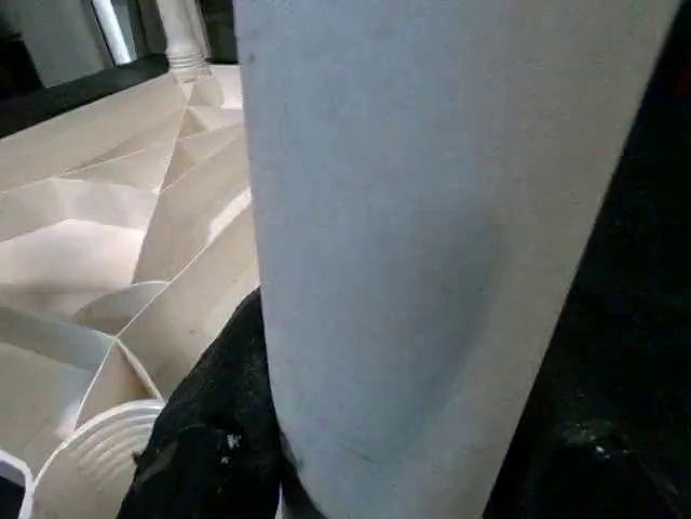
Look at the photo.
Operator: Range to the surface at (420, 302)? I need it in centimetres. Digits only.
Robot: 5.1
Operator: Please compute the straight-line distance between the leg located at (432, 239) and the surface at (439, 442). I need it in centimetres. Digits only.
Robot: 3.4
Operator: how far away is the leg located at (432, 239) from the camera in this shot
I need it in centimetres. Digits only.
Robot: 4.8
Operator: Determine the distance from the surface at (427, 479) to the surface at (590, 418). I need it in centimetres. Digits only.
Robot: 2.7
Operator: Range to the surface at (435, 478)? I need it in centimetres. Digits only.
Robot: 6.9
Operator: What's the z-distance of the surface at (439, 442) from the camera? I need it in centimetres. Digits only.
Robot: 6.4
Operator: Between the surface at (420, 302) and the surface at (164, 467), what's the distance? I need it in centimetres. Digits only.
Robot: 4.4
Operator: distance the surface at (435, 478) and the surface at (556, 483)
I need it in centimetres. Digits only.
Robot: 1.8
